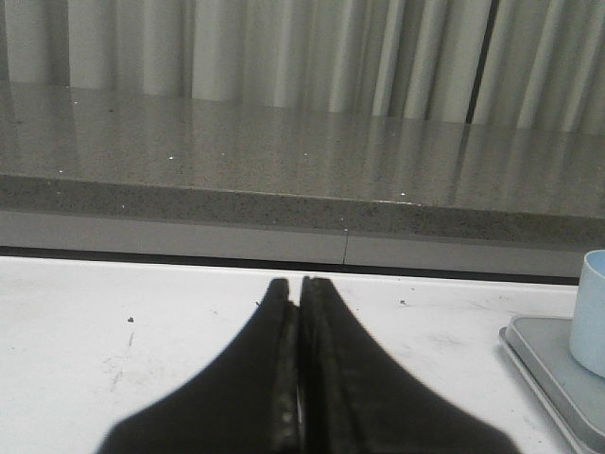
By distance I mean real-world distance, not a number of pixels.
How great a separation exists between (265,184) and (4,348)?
293mm

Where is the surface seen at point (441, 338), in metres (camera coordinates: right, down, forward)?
(0.136, 0.130, 0.457)

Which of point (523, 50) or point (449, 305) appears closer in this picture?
point (449, 305)

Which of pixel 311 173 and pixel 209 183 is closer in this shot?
pixel 209 183

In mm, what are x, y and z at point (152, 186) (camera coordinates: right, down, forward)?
(-165, -21, 508)

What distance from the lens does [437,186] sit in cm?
59.8

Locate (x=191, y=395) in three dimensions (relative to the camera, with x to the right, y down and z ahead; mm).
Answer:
(-16, 27, 67)

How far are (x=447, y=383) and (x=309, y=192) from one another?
0.804 feet

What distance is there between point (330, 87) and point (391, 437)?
3.151ft

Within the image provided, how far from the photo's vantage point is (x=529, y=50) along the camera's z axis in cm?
97.2

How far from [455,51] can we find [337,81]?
0.26 metres

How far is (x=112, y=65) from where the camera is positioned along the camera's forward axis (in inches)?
38.21

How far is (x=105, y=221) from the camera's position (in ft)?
1.71

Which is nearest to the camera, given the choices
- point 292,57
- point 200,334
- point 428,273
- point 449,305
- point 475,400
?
point 475,400

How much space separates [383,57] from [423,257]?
0.53 meters

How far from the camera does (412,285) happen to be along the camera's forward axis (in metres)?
0.55

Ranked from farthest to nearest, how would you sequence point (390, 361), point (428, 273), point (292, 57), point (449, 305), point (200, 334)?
1. point (292, 57)
2. point (428, 273)
3. point (449, 305)
4. point (200, 334)
5. point (390, 361)

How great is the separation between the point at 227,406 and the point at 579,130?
46.91 inches

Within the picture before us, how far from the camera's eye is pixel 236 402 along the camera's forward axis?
0.07 meters

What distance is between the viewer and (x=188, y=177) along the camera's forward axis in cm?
54.0

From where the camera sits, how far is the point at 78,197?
0.51 metres

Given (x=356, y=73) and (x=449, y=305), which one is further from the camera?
(x=356, y=73)

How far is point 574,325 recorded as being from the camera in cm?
37.9
